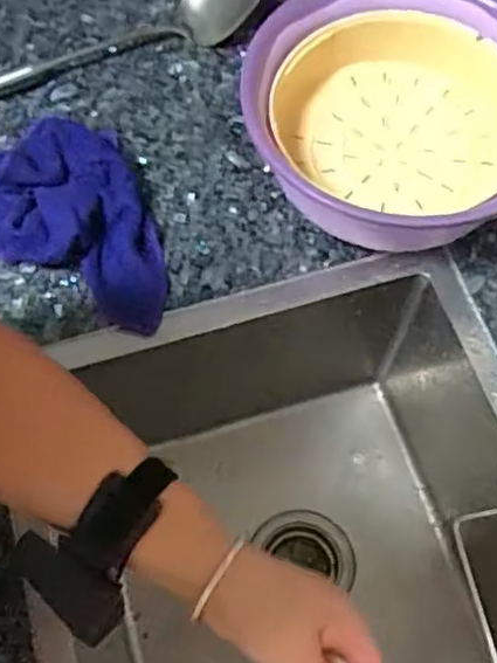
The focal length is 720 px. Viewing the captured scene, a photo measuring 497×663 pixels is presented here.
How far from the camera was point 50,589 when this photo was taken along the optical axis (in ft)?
1.314

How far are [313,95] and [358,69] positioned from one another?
0.160ft

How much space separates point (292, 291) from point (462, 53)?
0.271 m

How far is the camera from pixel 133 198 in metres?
0.645

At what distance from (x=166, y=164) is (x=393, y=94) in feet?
0.748

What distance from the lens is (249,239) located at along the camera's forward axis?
65.1 cm

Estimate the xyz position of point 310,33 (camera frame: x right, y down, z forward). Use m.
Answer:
(0.056, -0.268, 0.661)

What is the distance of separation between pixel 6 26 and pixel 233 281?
38.8 centimetres

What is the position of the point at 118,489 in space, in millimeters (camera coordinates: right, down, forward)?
(-74, 90, 402)

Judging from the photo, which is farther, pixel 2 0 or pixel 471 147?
pixel 2 0

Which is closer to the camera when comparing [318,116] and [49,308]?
[49,308]

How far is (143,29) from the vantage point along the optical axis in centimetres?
76.0

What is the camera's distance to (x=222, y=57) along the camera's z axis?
74.0 cm

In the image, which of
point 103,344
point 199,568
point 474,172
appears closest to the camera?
point 199,568

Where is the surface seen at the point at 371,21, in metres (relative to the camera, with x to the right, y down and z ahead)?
(0.111, -0.281, 0.667)

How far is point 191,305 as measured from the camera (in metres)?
0.617

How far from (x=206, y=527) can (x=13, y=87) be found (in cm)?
52.5

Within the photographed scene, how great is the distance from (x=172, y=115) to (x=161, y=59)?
71 millimetres

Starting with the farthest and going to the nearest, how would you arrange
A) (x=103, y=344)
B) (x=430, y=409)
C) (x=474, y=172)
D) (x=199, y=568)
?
(x=430, y=409) → (x=474, y=172) → (x=103, y=344) → (x=199, y=568)

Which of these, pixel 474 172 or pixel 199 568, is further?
pixel 474 172

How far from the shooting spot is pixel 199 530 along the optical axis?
0.392 meters

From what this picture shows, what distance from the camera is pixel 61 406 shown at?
410 mm

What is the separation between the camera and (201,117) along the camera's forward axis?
0.713m
